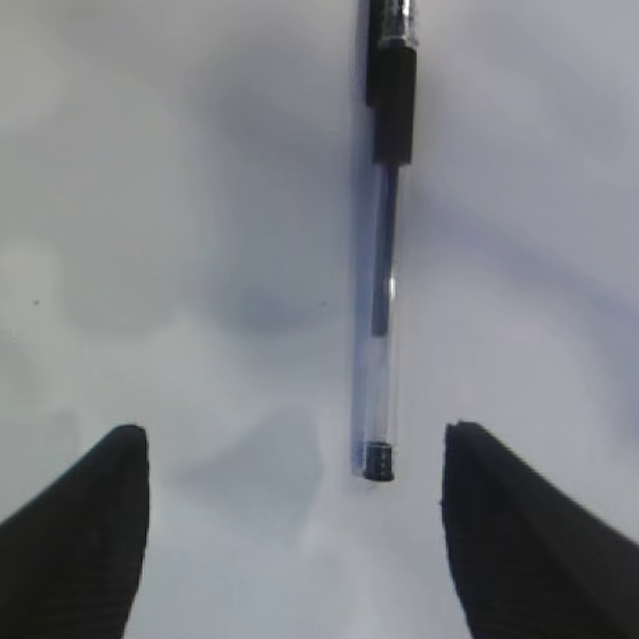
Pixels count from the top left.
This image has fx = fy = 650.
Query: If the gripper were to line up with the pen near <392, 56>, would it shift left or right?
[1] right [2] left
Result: [1] right
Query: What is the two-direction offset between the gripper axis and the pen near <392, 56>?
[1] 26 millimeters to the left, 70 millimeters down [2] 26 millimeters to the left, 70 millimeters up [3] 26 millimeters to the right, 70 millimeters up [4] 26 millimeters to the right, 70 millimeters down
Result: [3] 26 millimeters to the right, 70 millimeters up
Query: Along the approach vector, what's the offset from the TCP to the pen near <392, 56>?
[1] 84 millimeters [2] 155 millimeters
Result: [1] 84 millimeters
